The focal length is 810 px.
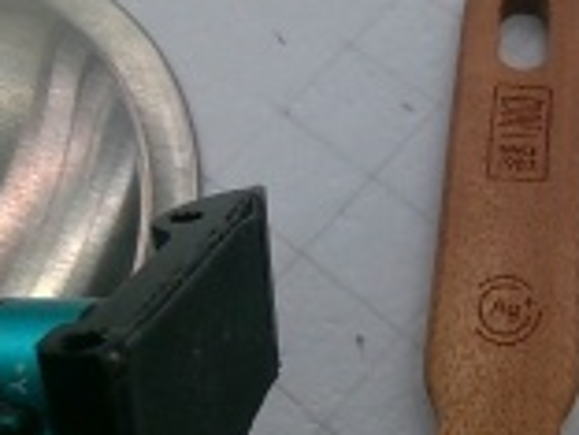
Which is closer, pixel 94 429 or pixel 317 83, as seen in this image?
pixel 94 429

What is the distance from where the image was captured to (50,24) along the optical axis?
174 millimetres

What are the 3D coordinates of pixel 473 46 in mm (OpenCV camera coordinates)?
(35, -33, 151)

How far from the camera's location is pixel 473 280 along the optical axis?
0.423 feet

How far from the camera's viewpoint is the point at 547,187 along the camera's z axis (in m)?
0.134

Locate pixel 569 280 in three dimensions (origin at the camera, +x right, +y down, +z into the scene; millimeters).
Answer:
(45, 10, 126)

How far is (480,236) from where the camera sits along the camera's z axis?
13.3 centimetres

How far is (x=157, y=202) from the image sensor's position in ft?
0.501

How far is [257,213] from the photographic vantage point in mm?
97

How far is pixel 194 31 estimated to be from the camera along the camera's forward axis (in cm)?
17.2

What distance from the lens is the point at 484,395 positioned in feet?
0.393

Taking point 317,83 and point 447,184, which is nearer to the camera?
point 447,184

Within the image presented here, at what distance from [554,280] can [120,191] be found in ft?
0.257

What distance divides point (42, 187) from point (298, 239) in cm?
4.5

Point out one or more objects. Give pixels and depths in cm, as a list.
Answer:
- flat brown wooden spatula (506,314): 12.5 cm

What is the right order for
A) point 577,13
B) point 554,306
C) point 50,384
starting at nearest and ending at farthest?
point 50,384
point 554,306
point 577,13
